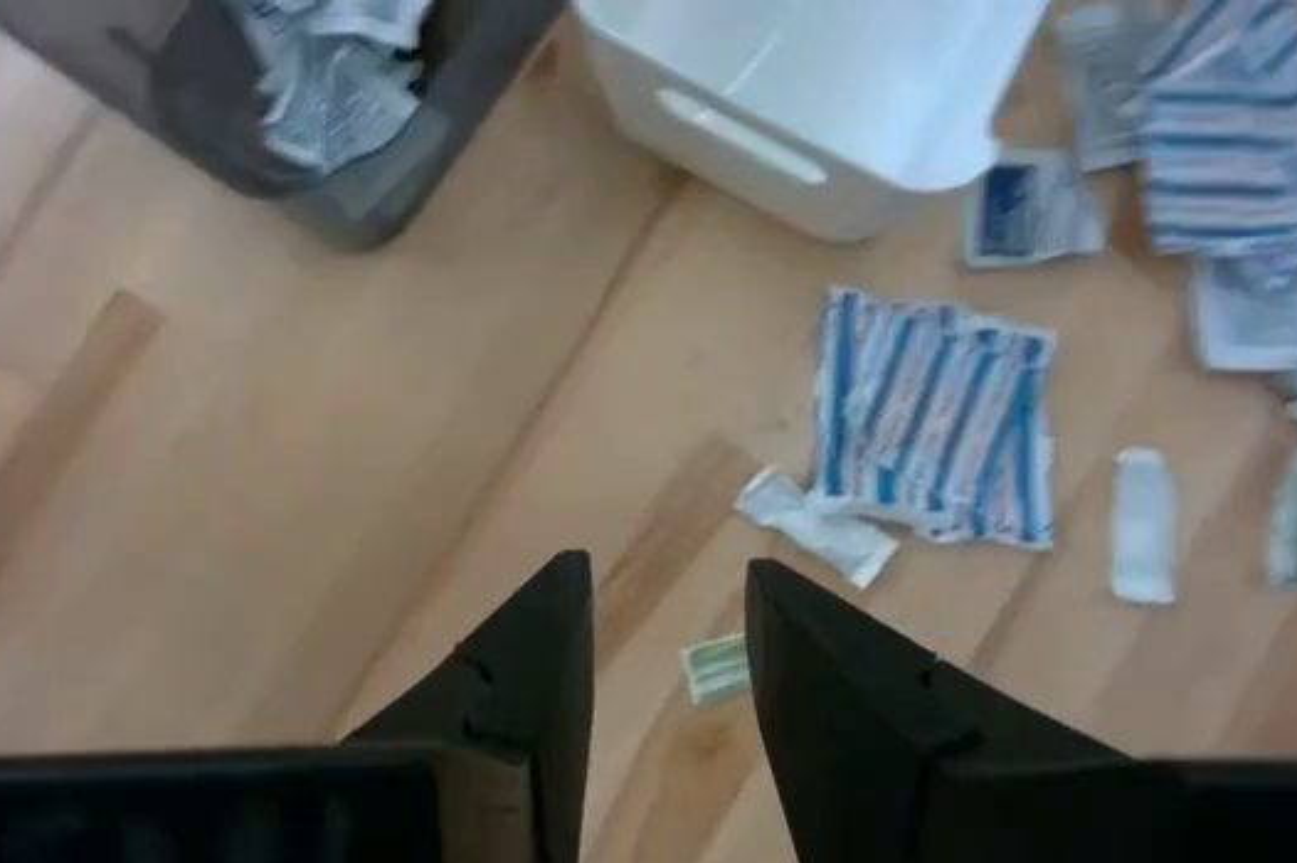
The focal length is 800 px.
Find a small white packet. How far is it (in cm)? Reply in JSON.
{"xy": [854, 546], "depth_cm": 31.2}
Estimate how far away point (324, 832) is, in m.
0.036
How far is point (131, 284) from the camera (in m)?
0.331
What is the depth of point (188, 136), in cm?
29.5
